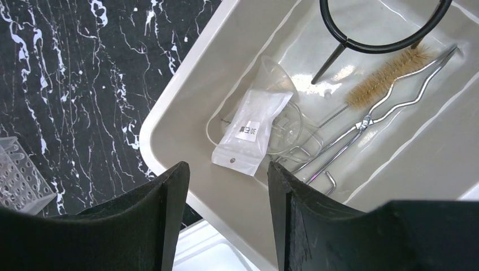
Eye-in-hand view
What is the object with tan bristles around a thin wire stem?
It is a bristle brush for cleaning, like a test tube brush.
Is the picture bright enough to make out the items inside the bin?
Yes, it's well lit
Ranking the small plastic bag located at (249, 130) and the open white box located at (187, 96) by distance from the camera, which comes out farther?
The small plastic bag.
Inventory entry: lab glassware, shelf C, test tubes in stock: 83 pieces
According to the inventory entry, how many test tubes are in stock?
83 pieces
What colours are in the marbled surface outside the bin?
Black with white veins
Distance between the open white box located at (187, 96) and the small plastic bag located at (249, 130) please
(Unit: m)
0.070 metres.
